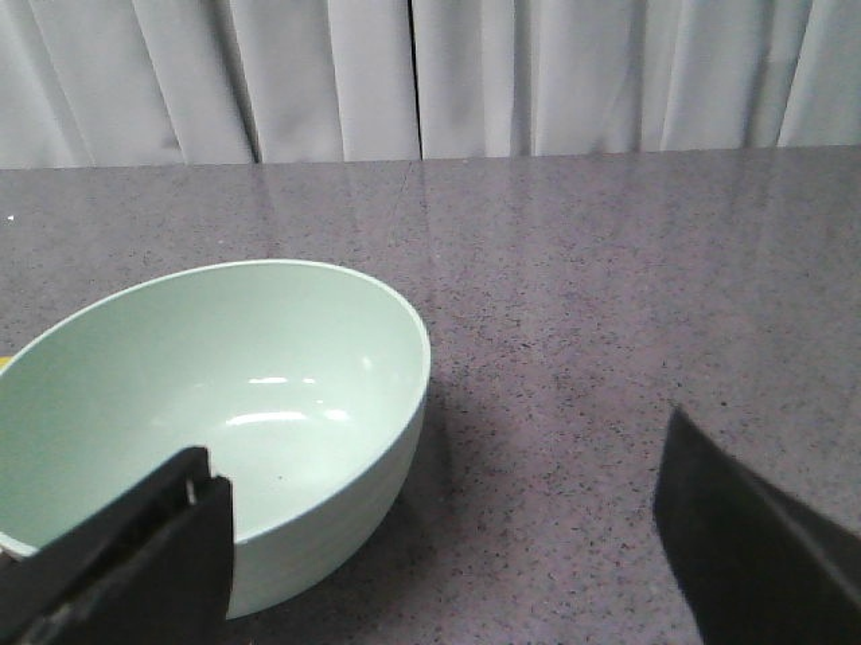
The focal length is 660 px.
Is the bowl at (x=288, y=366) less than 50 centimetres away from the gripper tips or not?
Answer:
Yep.
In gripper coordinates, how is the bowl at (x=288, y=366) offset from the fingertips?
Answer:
Left by 8.6 centimetres, down by 9.9 centimetres, forward by 25.6 centimetres.
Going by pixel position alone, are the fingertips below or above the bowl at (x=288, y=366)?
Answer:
Below.
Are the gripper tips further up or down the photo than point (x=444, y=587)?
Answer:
Up.
